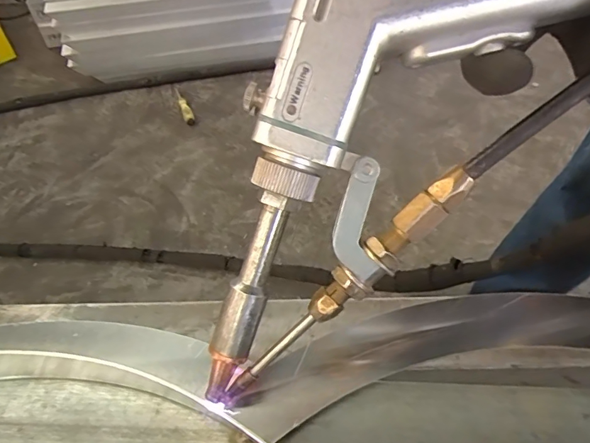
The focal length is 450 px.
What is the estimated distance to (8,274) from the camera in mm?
1012

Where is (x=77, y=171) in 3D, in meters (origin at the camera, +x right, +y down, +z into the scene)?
(-0.606, -0.139, 1.243)

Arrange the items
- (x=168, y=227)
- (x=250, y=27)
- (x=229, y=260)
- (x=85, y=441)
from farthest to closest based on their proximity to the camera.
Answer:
(x=250, y=27) → (x=168, y=227) → (x=229, y=260) → (x=85, y=441)

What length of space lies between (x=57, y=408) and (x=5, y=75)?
1.712 meters

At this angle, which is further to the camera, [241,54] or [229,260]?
[241,54]

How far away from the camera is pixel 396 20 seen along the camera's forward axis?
0.515ft

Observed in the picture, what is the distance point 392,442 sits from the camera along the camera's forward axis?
7.75 inches

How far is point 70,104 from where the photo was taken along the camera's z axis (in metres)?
1.416

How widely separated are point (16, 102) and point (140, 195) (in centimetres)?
66.4

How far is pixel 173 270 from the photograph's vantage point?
3.347 feet

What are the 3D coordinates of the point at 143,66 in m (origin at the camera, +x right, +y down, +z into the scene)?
(-0.492, -0.502, 1.448)

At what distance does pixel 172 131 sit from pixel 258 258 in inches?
48.43

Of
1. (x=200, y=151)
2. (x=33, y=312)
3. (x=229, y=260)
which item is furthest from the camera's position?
(x=200, y=151)

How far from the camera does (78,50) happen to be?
141.2 centimetres

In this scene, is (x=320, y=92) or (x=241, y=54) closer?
(x=320, y=92)

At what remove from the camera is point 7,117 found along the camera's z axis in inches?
56.41

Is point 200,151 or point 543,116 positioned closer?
point 543,116

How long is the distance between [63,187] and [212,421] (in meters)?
1.179

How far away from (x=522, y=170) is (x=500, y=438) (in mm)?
1201

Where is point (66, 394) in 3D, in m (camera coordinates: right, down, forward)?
(-0.108, 0.082, 0.212)

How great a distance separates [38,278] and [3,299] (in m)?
0.106

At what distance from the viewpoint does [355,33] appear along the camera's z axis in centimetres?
15.8

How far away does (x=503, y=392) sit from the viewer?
0.700ft
